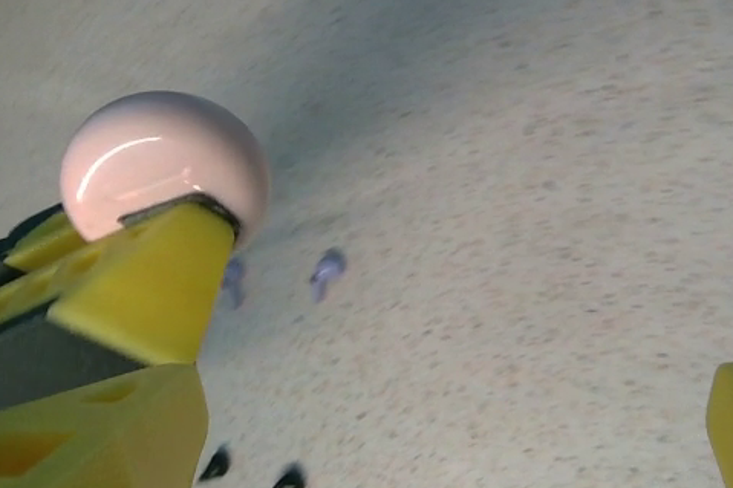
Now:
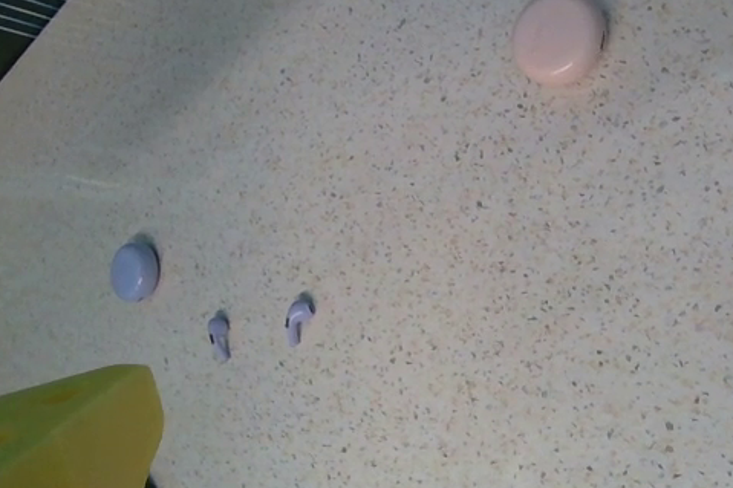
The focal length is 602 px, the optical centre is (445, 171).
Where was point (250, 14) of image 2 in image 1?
out of view
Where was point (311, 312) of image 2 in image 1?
[340, 271]
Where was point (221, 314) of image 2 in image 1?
[236, 259]
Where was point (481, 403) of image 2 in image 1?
[521, 389]
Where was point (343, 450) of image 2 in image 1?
[360, 416]
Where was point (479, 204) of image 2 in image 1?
[547, 184]
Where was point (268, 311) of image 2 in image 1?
[291, 262]
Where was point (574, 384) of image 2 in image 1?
[629, 384]
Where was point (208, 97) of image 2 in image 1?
[245, 25]
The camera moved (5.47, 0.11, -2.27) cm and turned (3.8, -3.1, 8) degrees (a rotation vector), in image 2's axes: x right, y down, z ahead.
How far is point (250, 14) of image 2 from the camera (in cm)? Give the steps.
In image 1: out of view, so can't triangulate
Depth ≈ 46.3 cm
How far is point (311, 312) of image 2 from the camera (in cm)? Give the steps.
In image 1: (340, 271)
Lens distortion: small
With the camera's turn undone = (340, 271) rotated by (-3.8, 3.1, -8) degrees = (390, 323)
Parallax in x = 390 - 311 = 79 px
Pixels from centre = 390 - 445 = -55 px
Depth = (focal length * move right - pixels from centre * move ahead) / parallax = (602 * 5.47 - (-55) * (-2.27)) / 79 = (3292.94 - 124.85) / 79 = 3168.09 / 79 = 40.1 cm
